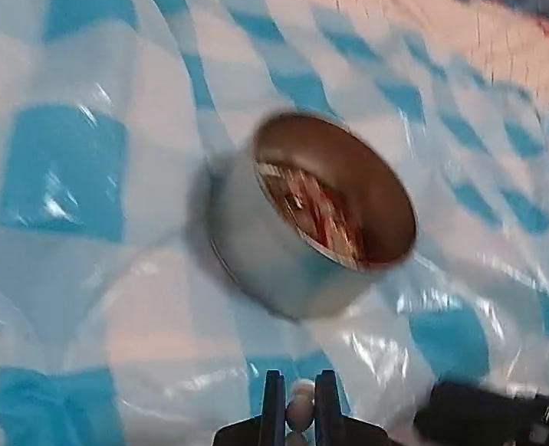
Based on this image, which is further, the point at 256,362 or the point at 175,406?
the point at 256,362

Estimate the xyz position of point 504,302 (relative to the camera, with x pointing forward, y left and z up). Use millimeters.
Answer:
(280, -150, -50)

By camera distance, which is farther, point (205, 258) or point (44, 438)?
point (205, 258)

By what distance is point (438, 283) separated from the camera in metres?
0.274

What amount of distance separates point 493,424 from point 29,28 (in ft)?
0.926

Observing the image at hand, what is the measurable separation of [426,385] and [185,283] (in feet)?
0.442

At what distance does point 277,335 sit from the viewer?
21.5cm

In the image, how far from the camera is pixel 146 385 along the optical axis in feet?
0.560

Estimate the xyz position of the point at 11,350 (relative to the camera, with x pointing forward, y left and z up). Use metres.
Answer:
(0.150, 0.097, -0.045)

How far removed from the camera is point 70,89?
19.2 centimetres

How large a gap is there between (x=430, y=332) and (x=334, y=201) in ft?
0.307

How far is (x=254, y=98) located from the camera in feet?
1.043

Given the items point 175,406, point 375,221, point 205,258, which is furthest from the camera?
point 375,221

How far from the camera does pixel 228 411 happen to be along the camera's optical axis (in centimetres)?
17.9

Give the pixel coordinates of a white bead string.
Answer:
(297, 410)

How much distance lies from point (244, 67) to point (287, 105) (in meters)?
0.045

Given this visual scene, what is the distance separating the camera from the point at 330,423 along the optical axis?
0.315 ft

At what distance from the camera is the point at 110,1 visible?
0.221 meters
